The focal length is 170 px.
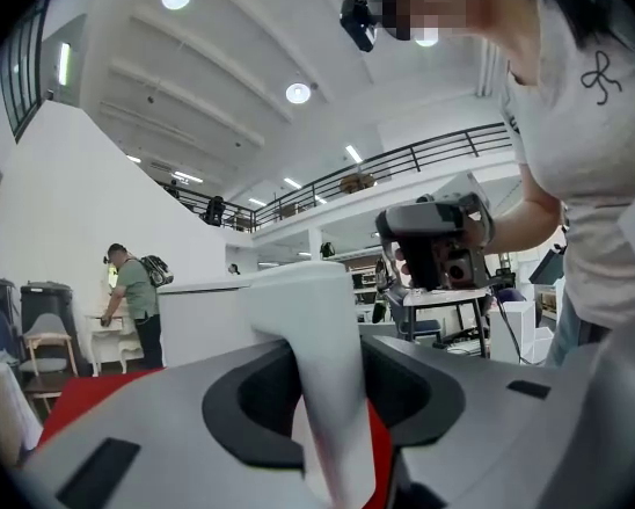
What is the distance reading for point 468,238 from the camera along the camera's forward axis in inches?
6.63

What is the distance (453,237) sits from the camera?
167mm

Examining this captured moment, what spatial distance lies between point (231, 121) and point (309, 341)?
550.0 centimetres

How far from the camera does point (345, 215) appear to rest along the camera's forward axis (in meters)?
3.614

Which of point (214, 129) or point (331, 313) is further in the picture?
point (214, 129)

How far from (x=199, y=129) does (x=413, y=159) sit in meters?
5.452

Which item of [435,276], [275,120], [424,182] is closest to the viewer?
[435,276]

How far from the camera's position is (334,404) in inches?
2.58

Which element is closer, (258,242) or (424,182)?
(424,182)

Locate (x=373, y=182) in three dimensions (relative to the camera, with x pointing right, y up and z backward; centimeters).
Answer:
(128.8, 169.4, -378.4)

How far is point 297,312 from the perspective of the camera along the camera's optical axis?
0.236ft

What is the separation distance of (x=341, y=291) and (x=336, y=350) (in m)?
0.026

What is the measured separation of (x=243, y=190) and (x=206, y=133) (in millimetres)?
2181

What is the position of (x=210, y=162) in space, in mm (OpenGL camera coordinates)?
(-3453, 2904, -4837)

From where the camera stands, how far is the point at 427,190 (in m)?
2.793

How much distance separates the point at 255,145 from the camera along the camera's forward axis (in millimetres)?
4486

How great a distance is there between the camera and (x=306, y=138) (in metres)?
4.220

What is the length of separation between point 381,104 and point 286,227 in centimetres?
380.3

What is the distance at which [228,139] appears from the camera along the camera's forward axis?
4.232m

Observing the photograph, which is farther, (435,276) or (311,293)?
(435,276)

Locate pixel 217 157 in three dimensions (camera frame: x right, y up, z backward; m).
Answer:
(-3.136, 2.994, -4.699)

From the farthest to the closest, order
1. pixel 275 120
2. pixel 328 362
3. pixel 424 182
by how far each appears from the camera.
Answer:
pixel 275 120 > pixel 424 182 > pixel 328 362

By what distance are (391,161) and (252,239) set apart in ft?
13.957
